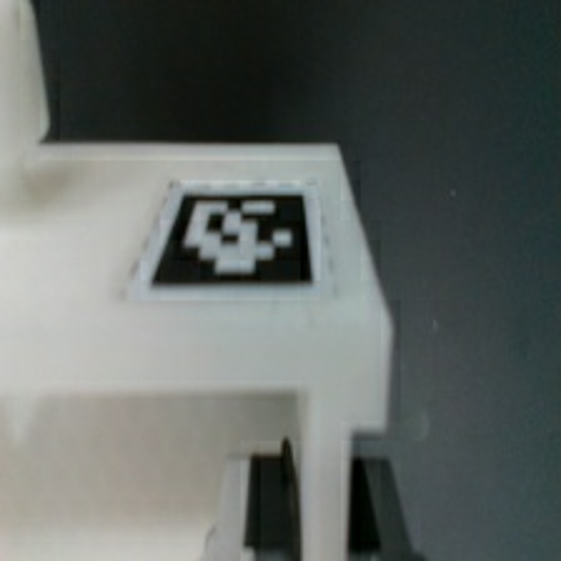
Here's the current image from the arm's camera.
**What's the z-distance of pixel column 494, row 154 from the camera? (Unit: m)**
0.131

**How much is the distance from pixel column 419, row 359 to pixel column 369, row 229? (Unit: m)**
0.036

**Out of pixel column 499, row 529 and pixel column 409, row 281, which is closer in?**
pixel column 409, row 281

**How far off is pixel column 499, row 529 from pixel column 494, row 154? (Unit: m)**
0.092

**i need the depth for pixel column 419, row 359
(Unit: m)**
0.149

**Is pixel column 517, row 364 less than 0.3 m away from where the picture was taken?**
yes

